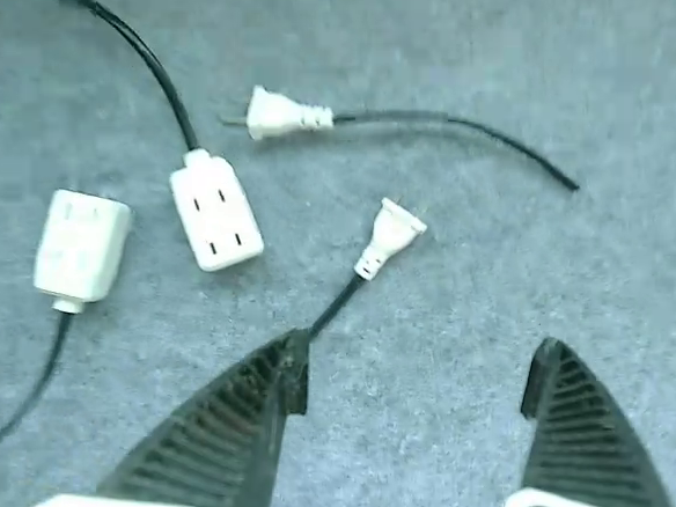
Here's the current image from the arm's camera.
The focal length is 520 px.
**Question:** distance camera pixel (516, 280)
Answer in mm. Leave out the unit.
**Answer:** 263

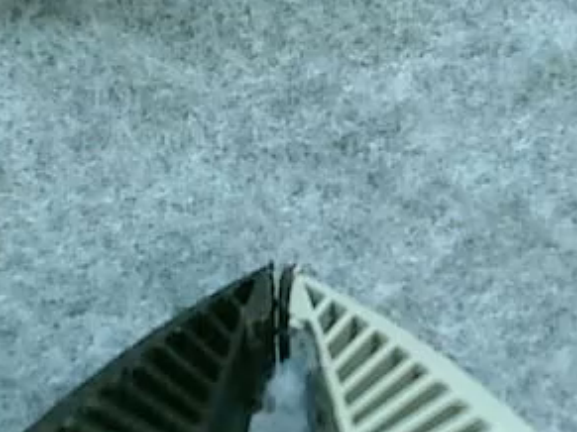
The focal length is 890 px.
**Question:** distance camera pixel (28, 260)
Answer in mm. Leave out the unit.
**Answer:** 157

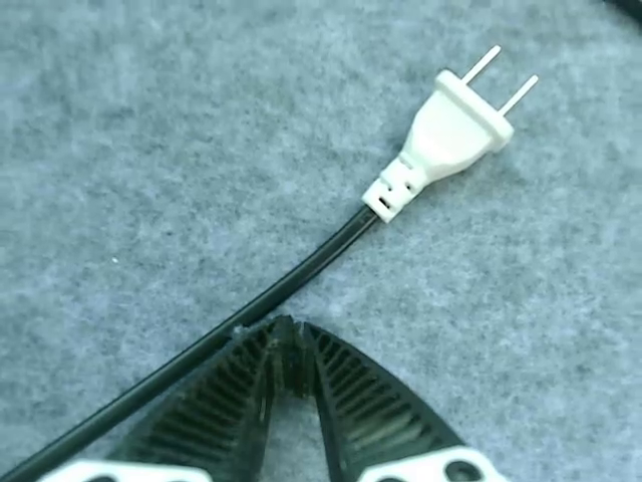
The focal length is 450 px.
**Question:** distance camera pixel (534, 268)
Answer in mm. Leave out the unit.
**Answer:** 130

